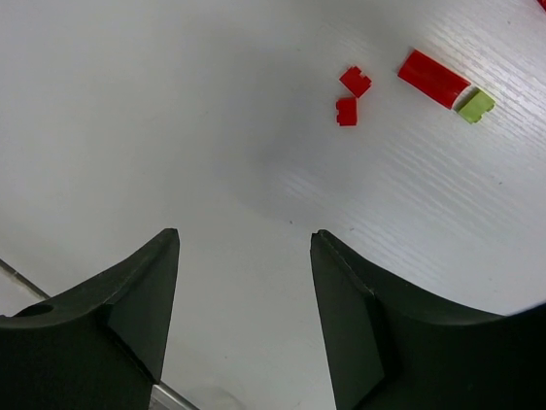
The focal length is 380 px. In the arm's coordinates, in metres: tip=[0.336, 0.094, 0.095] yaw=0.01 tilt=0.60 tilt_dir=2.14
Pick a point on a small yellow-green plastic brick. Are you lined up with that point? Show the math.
Small yellow-green plastic brick: at (480, 104)
Going straight down, the gripper lands at: (304, 157)
Gap right in the image ≈ 0.094 m
Gap up in the image ≈ 0.039 m
Image right, in the arm's axes = (cos(yaw), sin(yaw)) = (cos(0.01), sin(0.01)) = (1.000, 0.010)
Image up, in the arm's axes = (-sin(yaw), cos(yaw)) = (-0.010, 1.000)
Move = gap right × image right + gap up × image up = 0.094 × (1.000, 0.010) + 0.039 × (-0.010, 1.000) = (0.094, 0.040) m
Goal = tip + move = (0.336, 0.094) + (0.094, 0.040) = (0.430, 0.134) m
Distance to move = √(0.094² + 0.040²) = 0.102 m
Lined up (within 0.02 m)? 0.102 ≥ 0.02, so no
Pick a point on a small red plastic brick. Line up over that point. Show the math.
Small red plastic brick: at (432, 79)
Going straight down, the gripper lands at: (304, 157)
Gap right in the image ≈ 0.069 m
Gap up in the image ≈ 0.051 m
Image right, in the arm's axes = (cos(yaw), sin(yaw)) = (cos(0.01), sin(0.01)) = (1.000, 0.010)
Image up, in the arm's axes = (-sin(yaw), cos(yaw)) = (-0.010, 1.000)
Move = gap right × image right + gap up × image up = 0.069 × (1.000, 0.010) + 0.051 × (-0.010, 1.000) = (0.068, 0.052) m
Goal = tip + move = (0.336, 0.094) + (0.068, 0.052) = (0.404, 0.146) m
Distance to move = √(0.068² + 0.052²) = 0.086 m
Lined up before the move (within 0.02 m)? 0.086 ≥ 0.02, so no
